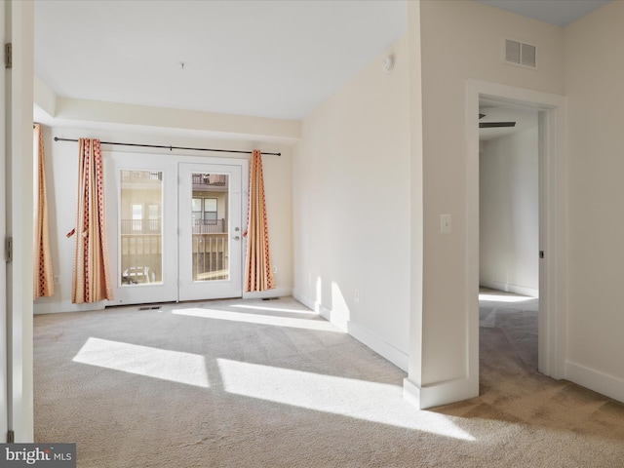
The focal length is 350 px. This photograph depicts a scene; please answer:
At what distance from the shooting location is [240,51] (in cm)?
302

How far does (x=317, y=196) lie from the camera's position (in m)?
4.54

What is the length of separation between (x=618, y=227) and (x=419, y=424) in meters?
1.81

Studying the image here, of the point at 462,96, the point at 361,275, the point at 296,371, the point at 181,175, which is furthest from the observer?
the point at 181,175

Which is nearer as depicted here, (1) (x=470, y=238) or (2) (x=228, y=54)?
(1) (x=470, y=238)

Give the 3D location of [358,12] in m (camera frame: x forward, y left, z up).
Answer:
(2.49, -0.33, 1.56)

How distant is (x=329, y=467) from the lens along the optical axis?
5.44 feet

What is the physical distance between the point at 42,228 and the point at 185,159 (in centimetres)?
195

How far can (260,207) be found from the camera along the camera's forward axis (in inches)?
208

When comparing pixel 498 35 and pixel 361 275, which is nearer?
pixel 498 35

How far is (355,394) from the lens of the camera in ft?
7.82

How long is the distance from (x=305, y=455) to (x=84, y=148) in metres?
4.57

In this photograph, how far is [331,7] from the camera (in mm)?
2428

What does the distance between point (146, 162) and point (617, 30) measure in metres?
5.05

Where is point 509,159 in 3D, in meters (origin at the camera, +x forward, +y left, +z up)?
(5.98, -3.34, 1.26)

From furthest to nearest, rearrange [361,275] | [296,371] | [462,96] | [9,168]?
1. [361,275]
2. [296,371]
3. [462,96]
4. [9,168]

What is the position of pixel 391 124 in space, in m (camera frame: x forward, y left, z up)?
(2.93, -0.66, 0.91)

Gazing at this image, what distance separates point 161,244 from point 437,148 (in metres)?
4.12

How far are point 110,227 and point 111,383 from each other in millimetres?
2836

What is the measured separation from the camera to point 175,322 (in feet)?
13.4

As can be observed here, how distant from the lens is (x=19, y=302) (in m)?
1.48

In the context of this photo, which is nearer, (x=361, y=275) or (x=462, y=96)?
(x=462, y=96)

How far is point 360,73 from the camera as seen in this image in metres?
3.42
